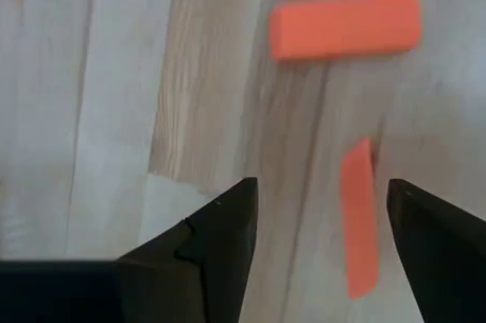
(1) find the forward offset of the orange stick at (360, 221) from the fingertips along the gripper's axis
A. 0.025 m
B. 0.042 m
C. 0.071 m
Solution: A
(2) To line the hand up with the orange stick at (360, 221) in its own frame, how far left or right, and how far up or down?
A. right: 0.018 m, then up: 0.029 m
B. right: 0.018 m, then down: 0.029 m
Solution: B
